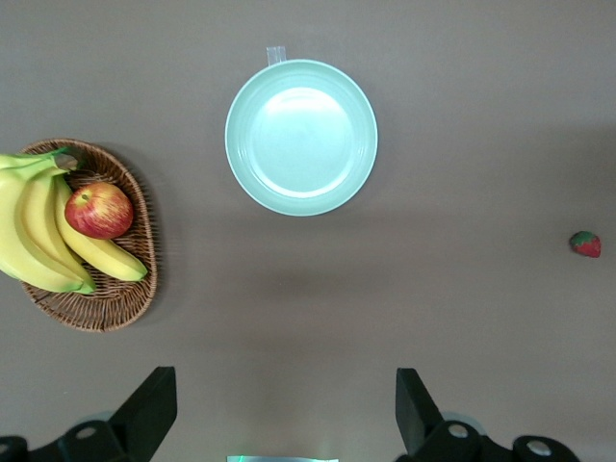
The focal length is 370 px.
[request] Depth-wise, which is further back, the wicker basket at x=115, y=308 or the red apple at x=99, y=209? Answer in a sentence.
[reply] Of the wicker basket at x=115, y=308 and the red apple at x=99, y=209, the camera is farther from the wicker basket.
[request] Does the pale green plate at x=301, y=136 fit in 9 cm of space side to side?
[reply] No.
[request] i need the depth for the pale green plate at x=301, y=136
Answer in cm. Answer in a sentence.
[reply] In this image, the depth of the pale green plate at x=301, y=136 is roughly 49.9 cm.
